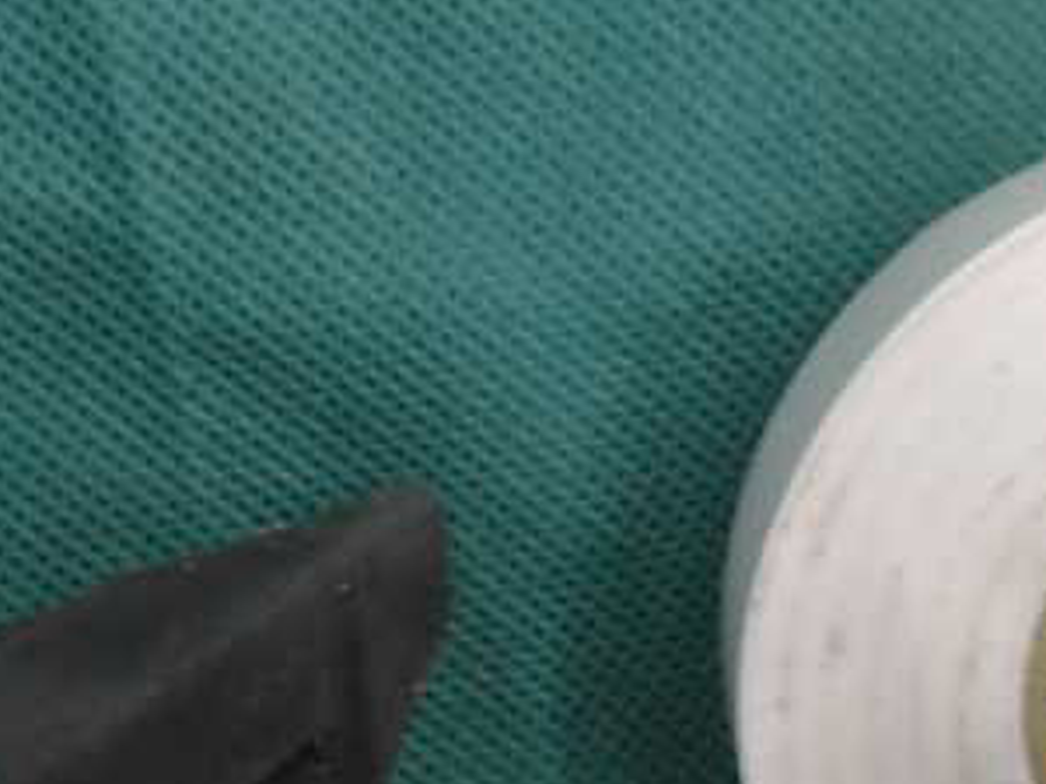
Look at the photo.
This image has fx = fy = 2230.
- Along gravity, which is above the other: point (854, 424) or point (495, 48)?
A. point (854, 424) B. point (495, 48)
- A
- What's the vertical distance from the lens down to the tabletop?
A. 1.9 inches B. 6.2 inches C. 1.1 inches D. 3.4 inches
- B
